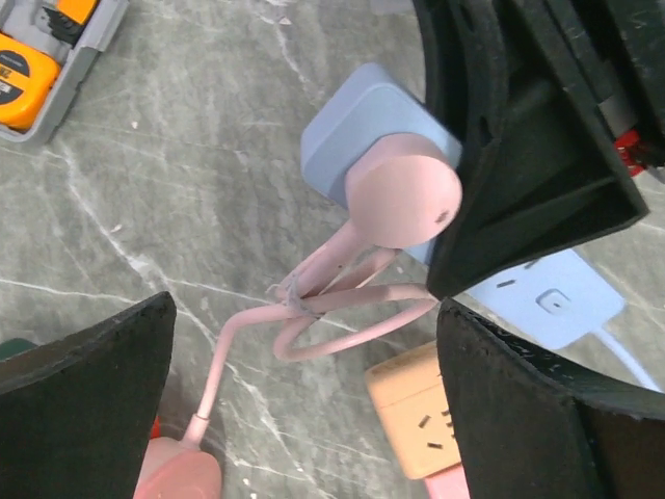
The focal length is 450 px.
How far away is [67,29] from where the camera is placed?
319mm

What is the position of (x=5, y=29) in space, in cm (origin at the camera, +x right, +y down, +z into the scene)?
(-24.0, -16.1, 32.2)

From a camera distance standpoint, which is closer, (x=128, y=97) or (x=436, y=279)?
(x=436, y=279)

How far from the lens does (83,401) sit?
9.0cm

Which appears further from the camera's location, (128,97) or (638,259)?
(128,97)

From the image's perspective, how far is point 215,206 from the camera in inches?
12.48

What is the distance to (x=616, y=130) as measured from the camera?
0.142m

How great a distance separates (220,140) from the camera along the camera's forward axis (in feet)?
1.057

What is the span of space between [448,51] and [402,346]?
199 mm

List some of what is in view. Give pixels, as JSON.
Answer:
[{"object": "looped pink cable", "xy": [342, 307]}]

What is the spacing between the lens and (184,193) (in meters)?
0.319

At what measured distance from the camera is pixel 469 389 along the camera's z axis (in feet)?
0.381

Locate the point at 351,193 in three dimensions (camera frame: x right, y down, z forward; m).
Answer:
(0.006, -0.017, 0.141)

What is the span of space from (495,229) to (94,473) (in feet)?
0.467

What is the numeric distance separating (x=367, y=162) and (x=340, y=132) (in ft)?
0.044

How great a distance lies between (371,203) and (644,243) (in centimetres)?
25.8

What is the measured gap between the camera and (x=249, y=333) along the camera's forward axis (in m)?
0.306

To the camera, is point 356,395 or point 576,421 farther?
point 356,395
